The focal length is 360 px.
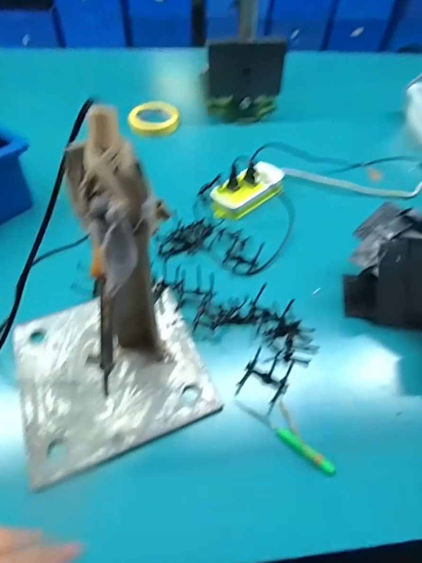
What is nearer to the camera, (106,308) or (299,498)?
(106,308)

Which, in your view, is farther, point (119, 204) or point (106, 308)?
point (106, 308)

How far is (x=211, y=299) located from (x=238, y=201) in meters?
0.198

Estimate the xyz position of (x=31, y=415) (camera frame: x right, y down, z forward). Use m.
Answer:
(-0.187, 0.140, 0.375)

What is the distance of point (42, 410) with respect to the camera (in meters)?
0.379

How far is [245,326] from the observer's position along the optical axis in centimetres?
46.8

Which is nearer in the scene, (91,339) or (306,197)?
(91,339)

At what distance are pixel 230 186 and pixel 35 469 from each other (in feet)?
1.528

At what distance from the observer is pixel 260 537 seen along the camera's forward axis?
0.371 meters

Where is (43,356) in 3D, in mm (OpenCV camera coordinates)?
(-194, 87, 418)

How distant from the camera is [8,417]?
14.70 inches

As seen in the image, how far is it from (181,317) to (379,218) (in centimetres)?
29.4

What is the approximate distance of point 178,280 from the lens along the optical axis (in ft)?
1.635

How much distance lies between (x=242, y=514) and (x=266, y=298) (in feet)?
0.786

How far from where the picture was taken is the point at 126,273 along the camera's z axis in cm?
26.5

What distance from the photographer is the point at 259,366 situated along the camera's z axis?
0.423 meters

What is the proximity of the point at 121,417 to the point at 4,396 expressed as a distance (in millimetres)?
135

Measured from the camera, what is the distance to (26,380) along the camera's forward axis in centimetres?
40.0

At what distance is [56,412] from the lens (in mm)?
378

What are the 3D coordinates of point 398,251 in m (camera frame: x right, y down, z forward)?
(0.163, -0.026, 0.312)

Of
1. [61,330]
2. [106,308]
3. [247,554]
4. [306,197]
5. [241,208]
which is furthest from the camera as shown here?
[306,197]

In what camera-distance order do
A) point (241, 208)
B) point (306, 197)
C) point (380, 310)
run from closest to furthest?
point (380, 310), point (241, 208), point (306, 197)

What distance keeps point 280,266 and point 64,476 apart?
370mm
